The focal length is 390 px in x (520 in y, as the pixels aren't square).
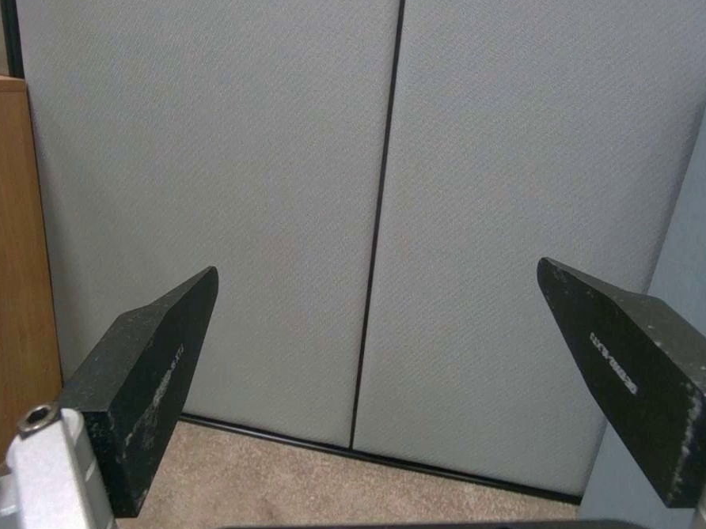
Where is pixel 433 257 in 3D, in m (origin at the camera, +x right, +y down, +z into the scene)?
(0.108, -0.007, 0.518)

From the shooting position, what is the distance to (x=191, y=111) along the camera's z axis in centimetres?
49.5

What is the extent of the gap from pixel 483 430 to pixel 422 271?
0.217 metres

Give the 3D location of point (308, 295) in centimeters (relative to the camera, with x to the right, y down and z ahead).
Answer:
(-6.4, 3.3, 55.4)

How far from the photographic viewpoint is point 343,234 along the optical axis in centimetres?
52.1

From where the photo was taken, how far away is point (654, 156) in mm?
452

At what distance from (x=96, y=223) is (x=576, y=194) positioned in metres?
0.658

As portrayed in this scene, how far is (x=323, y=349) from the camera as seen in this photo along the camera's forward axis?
58.0cm

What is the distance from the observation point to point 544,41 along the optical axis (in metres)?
0.430

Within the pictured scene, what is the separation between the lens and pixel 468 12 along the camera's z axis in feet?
1.412

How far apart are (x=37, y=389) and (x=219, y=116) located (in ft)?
1.548

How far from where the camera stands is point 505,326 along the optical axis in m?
0.534

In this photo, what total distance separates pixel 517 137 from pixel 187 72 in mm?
409

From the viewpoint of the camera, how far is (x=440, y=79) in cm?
45.4

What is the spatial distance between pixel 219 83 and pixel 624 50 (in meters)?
0.469

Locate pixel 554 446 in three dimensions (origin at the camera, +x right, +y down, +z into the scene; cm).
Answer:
(30.2, 20.5, 57.7)

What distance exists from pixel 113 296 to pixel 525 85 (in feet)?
2.045

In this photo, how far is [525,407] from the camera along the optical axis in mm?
563
